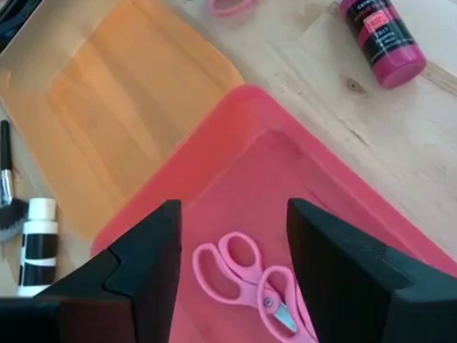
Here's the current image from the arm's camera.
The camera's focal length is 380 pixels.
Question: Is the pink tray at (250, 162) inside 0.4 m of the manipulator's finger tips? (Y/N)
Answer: Y

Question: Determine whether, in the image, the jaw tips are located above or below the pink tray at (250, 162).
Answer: Below

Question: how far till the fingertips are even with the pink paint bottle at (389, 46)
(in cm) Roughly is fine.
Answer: Roughly 17 cm

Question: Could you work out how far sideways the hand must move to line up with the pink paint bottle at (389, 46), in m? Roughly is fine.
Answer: 0.12 m right

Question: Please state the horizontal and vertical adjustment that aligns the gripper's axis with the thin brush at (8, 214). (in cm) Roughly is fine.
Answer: 24 cm left, then 16 cm down

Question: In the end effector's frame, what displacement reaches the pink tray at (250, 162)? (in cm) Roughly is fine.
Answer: 3 cm right, then 6 cm down, then 20 cm forward

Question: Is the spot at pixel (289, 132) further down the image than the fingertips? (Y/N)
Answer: N

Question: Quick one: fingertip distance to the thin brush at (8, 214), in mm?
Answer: Roughly 400 mm

